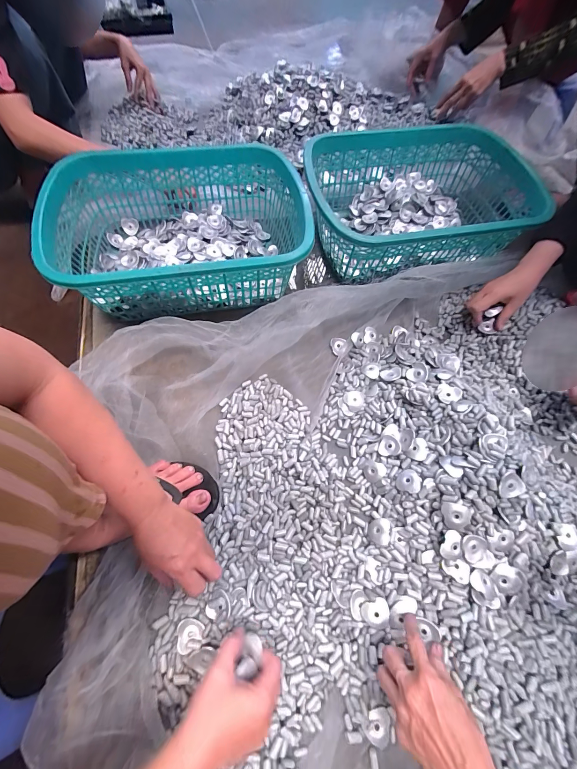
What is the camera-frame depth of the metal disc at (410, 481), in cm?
46.7
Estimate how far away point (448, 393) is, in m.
0.501
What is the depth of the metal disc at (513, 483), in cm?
41.3
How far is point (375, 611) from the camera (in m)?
0.412
